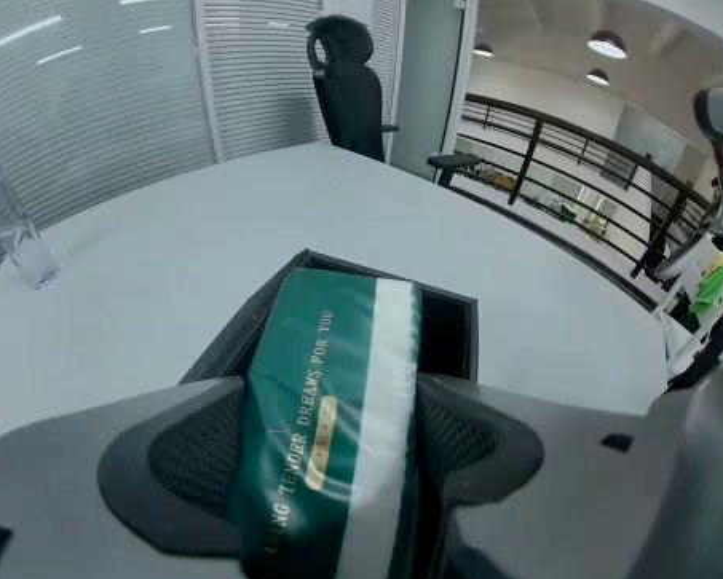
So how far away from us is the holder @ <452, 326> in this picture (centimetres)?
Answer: 15.7
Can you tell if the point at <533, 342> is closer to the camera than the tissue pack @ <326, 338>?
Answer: Nope
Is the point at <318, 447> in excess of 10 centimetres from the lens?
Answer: Nope
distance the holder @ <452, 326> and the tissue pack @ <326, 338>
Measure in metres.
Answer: 0.096
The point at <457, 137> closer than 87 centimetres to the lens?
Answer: Nope
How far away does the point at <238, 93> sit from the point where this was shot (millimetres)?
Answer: 651
